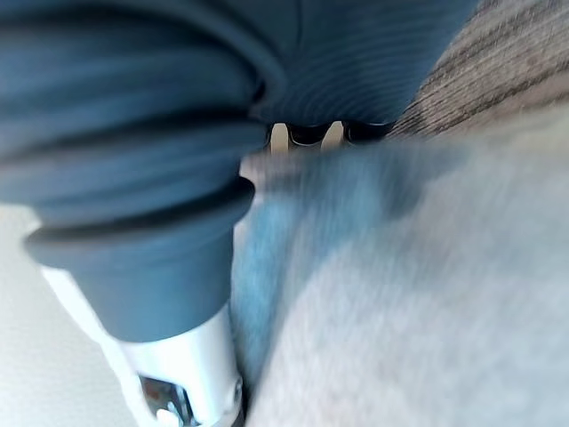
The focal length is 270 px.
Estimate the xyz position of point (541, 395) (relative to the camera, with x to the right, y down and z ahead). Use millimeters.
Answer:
(84, 55, 84)

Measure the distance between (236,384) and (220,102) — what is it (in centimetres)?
7.2

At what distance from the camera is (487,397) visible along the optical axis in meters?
0.092

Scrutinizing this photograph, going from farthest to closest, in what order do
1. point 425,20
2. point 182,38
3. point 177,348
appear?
point 425,20, point 177,348, point 182,38

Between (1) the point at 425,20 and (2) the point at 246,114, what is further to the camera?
(1) the point at 425,20

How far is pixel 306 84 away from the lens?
0.069 m

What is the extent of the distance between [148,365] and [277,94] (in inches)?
2.62

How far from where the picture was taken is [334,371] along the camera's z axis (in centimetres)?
7.8

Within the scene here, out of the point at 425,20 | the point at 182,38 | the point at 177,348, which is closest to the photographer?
the point at 182,38

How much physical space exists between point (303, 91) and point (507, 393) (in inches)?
4.64

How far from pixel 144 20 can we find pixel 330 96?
6.0 centimetres

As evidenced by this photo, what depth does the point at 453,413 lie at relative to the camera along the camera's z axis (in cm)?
8.9

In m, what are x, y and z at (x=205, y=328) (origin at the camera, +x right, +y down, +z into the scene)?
(-0.016, 0.023, 0.058)

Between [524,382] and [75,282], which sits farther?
[524,382]

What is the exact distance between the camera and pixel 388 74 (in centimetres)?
8.1

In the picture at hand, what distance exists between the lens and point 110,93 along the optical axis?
0.033 metres

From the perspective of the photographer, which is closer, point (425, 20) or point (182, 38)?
point (182, 38)

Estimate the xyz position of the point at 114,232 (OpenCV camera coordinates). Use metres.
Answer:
(-0.028, 0.001, 0.046)

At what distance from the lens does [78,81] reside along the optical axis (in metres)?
0.031

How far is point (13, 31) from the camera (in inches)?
1.27

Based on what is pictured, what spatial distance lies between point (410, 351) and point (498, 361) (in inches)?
1.26

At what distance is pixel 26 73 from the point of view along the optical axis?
29mm

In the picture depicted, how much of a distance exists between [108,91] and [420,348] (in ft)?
0.377
